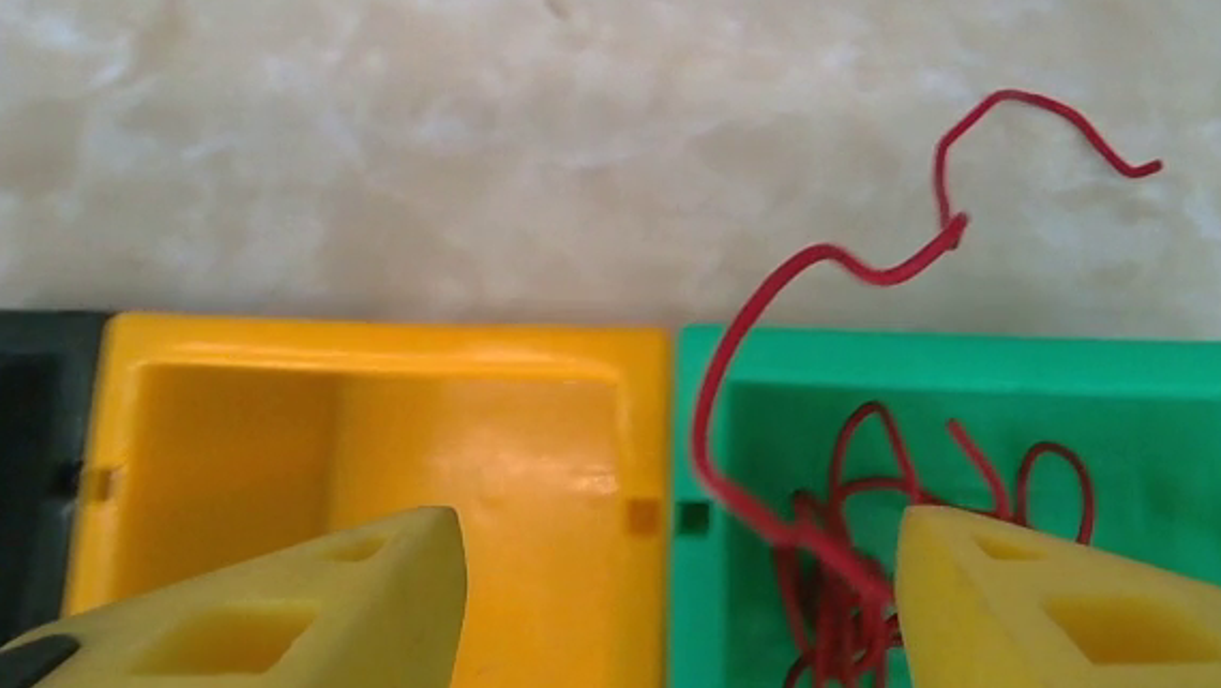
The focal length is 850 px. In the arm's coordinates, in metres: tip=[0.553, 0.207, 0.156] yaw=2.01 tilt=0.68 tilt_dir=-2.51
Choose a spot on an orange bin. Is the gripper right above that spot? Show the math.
Orange bin: at (249, 436)
Going straight down, the gripper lands at: (730, 499)
Offset right in the image ≈ -0.120 m
Offset up in the image ≈ 0.010 m
Image right, in the arm's axes = (cos(yaw), sin(yaw)) = (cos(2.01), sin(2.01)) = (-0.425, 0.905)
Image up, in the arm's axes = (-sin(yaw), cos(yaw)) = (-0.905, -0.425)
Move = offset right · image right + offset up · image up = -0.120 · (-0.425, 0.905) + 0.010 · (-0.905, -0.425) = (0.042, -0.113) m
Target = tip + move = (0.553, 0.207) + (0.042, -0.113) = (0.595, 0.094) m
Length of the move = √(0.042² + (-0.113)²) = 0.121 m
Lined up (within 0.02 m)? 0.121 ≥ 0.02, so no
